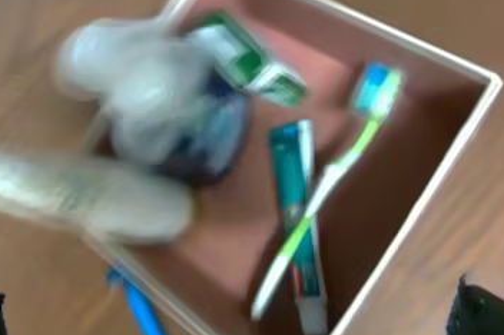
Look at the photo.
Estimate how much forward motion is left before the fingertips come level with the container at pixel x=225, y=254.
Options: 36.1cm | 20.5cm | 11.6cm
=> 20.5cm
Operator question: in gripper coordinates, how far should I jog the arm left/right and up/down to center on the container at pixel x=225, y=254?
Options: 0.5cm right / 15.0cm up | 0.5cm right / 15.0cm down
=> 0.5cm right / 15.0cm down
